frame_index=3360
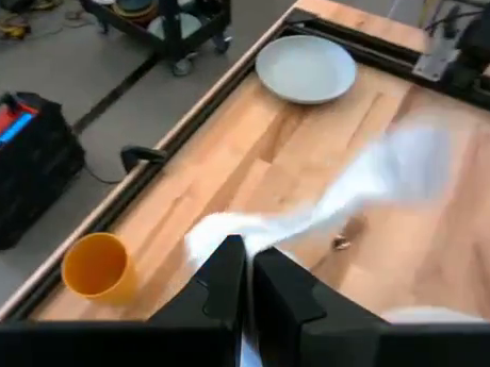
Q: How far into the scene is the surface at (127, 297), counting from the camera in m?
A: 0.45 meters.
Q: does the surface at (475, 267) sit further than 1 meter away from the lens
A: No.
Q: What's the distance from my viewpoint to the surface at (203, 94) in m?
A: 1.79 meters.
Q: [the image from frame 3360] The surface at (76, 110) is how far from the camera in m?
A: 1.73 meters.
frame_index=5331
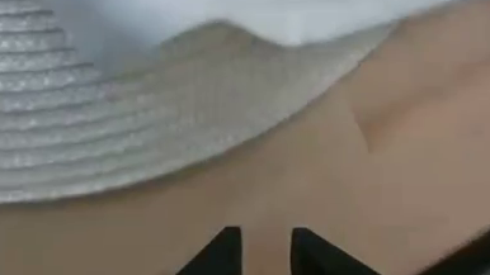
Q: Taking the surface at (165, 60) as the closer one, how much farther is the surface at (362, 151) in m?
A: 0.03 meters.
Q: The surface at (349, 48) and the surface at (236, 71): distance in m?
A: 0.05 meters.
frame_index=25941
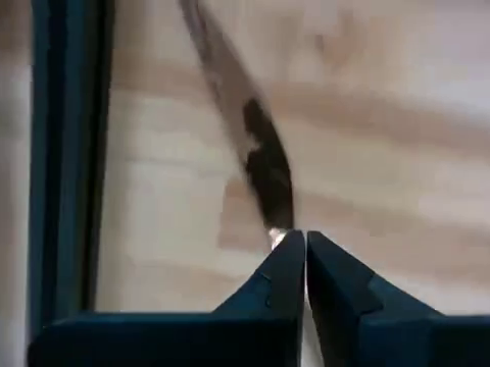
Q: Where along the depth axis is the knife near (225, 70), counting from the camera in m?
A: 0.14 meters.
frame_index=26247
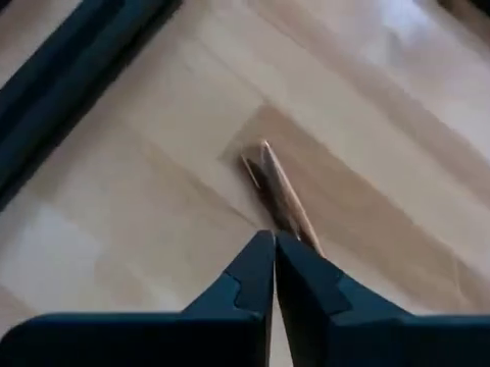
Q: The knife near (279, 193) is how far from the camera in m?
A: 0.15 meters.
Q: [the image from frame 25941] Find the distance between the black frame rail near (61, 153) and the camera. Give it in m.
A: 0.15 meters.
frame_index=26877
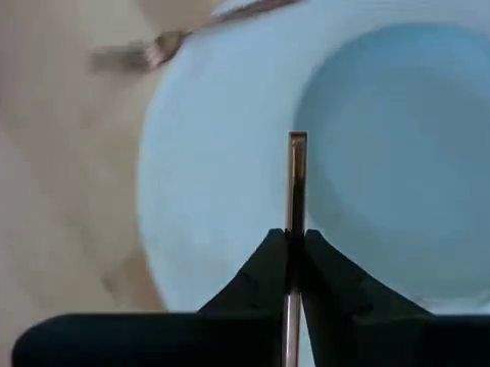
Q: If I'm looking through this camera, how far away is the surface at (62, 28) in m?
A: 0.28 meters.
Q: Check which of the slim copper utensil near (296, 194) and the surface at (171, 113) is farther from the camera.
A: The surface at (171, 113).
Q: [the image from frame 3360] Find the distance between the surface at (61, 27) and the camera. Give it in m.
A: 2.10 meters.
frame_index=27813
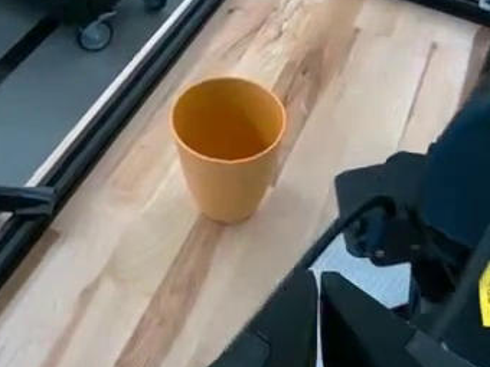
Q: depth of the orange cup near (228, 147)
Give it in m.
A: 0.38 meters.
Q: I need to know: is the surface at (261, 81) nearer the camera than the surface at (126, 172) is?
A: No.
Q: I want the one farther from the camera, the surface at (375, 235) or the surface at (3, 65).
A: The surface at (3, 65).
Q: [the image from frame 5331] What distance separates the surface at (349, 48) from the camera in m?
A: 0.16 meters.
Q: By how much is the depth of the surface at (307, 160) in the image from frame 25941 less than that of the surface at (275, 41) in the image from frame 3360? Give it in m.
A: 0.60 meters.
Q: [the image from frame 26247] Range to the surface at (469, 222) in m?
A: 0.16 meters.
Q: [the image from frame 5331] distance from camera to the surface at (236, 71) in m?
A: 0.15 meters.
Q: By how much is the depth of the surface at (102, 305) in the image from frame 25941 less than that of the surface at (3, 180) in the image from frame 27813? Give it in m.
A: 1.16 meters.
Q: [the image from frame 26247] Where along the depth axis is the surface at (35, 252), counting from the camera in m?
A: 0.13 meters.
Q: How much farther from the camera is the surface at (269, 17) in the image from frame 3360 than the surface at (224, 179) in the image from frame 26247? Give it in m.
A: 2.03 meters.
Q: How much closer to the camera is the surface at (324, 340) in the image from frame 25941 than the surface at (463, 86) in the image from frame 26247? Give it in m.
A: 0.08 meters.
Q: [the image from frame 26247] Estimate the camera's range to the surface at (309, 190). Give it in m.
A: 0.15 meters.
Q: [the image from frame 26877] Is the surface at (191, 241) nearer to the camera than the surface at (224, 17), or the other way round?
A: The surface at (191, 241).
